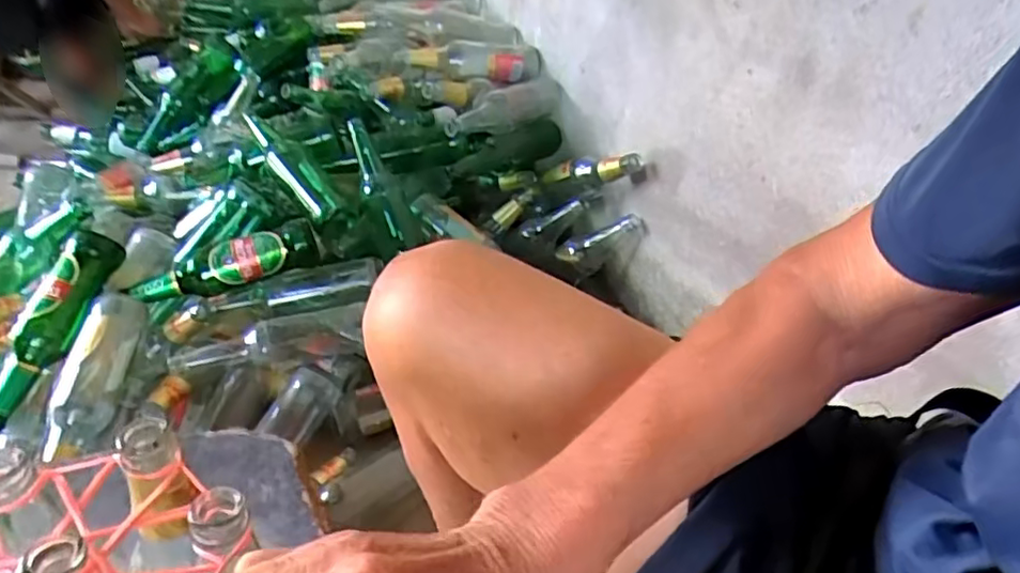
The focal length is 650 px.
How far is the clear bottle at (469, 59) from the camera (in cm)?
115.0
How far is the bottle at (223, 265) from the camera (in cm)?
93.5
